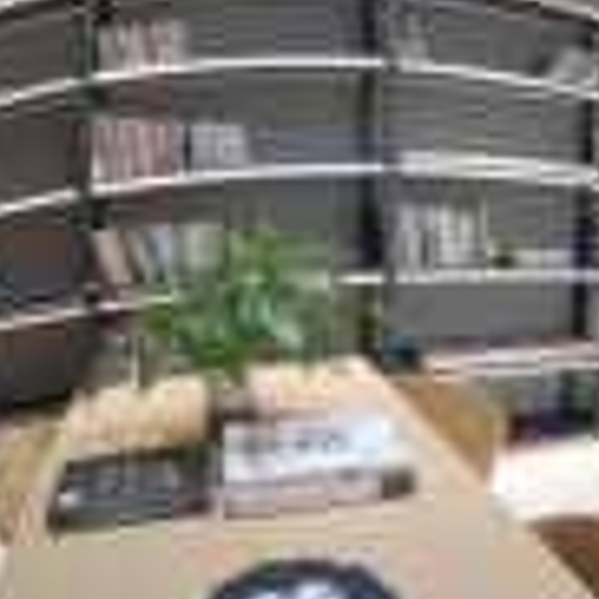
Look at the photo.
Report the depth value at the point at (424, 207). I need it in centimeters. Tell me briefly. The estimated depth of the point at (424, 207) from the camera is 231.7cm.
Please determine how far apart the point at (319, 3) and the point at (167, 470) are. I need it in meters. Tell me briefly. The point at (319, 3) and the point at (167, 470) sit about 2.130m from each other.
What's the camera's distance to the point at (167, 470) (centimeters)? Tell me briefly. The distance between the lens and the point at (167, 470) is 82.6cm.
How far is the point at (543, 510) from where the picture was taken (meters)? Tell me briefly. The point at (543, 510) sits 1.977m from the camera.
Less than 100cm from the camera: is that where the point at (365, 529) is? Yes.
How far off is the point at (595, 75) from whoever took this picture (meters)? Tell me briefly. The point at (595, 75) sits 2.296m from the camera.
